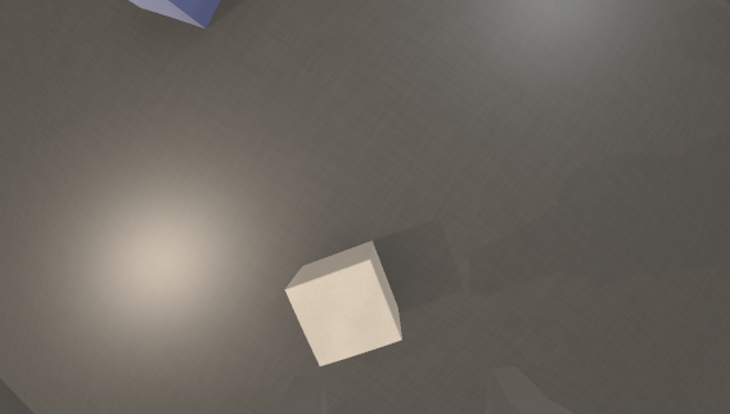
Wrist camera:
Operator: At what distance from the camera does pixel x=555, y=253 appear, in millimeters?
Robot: 207 mm from the camera.
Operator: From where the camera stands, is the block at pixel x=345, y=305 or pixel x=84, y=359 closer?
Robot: The block at pixel x=345, y=305, I think.
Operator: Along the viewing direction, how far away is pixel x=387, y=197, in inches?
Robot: Roughly 8 in.
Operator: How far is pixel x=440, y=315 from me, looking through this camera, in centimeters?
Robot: I'd say 21 cm.
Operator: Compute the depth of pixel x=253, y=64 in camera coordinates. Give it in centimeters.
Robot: 20 cm, roughly.
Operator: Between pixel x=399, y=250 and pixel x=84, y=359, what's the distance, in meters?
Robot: ~0.23 m
